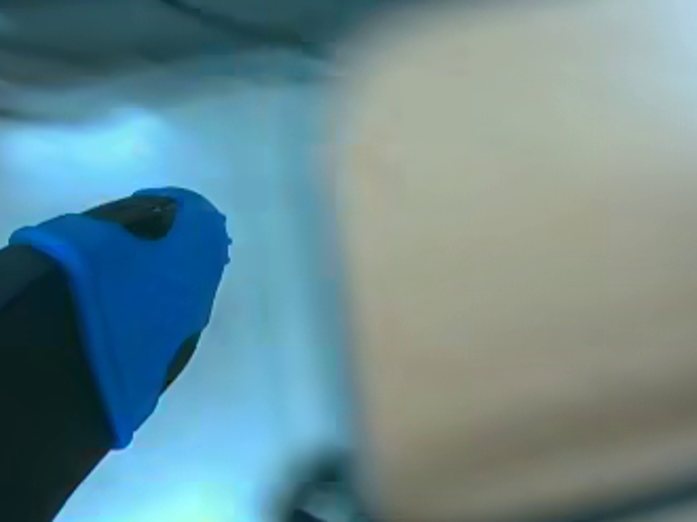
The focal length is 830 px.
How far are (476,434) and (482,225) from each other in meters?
0.075

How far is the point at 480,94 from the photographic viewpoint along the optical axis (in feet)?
0.923

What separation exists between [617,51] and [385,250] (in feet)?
0.350

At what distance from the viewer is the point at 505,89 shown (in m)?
0.280

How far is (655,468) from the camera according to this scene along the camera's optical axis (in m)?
0.292

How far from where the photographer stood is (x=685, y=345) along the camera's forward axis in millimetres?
286

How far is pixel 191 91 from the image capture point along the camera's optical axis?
0.963 metres

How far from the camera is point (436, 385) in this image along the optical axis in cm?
29.8

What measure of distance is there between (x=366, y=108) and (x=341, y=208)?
3.6 centimetres

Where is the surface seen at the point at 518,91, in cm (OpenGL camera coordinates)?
(5.9, 5.8, -27.9)

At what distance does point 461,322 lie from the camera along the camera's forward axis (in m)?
0.294

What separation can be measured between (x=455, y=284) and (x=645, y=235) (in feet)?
0.228

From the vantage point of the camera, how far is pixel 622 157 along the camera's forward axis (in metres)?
0.279

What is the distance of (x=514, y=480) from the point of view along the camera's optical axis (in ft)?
0.977

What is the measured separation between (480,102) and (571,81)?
0.106ft

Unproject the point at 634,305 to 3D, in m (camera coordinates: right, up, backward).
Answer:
(0.101, -0.016, -0.286)

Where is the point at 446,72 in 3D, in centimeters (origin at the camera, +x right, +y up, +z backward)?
(3.4, 6.5, -28.2)

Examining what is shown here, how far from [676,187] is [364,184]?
4.33 inches
